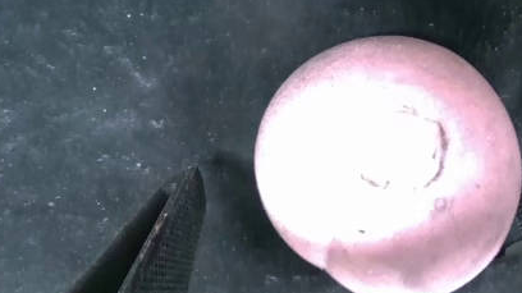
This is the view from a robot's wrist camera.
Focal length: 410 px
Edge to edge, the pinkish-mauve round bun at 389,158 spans 6.3 cm.
